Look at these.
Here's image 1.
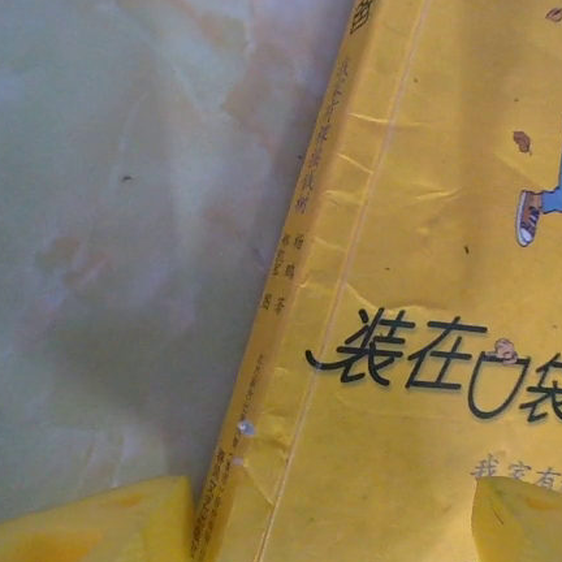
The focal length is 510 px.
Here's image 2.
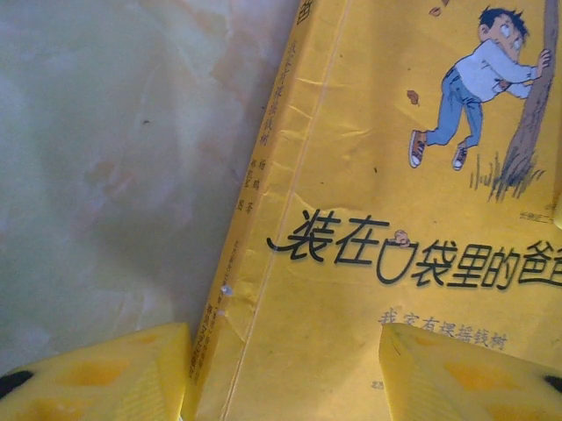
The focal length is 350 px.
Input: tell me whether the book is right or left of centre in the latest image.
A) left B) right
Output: B)
